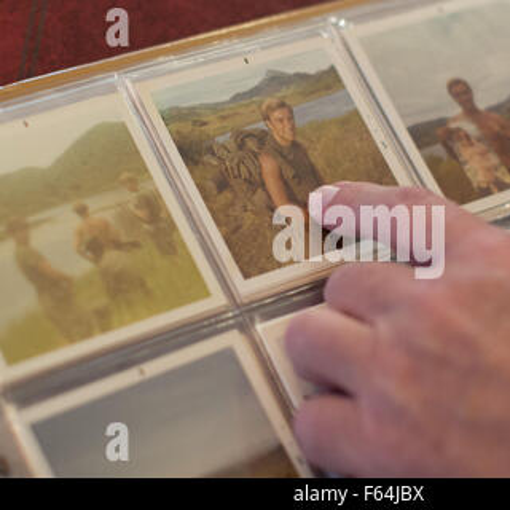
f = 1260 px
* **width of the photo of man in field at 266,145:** 83 millimetres.
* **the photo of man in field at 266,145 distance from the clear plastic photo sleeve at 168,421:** 123 millimetres.
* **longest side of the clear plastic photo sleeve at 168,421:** 95 millimetres.
